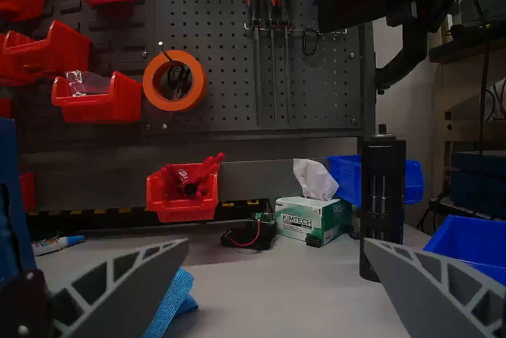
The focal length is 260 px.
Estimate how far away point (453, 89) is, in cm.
66.1
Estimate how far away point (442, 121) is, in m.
0.719
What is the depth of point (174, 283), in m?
0.253
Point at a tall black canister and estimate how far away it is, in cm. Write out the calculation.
Pixel: (382, 205)
Edges: (360, 208), (404, 209)
Span in the image = √((404 − 360)² + (209 − 208)²) = 44 px
Real span ≈ 5.7 cm
Depth = focal length × real span / span in the image = 260 × 5.7 / 44 = 33.7 cm
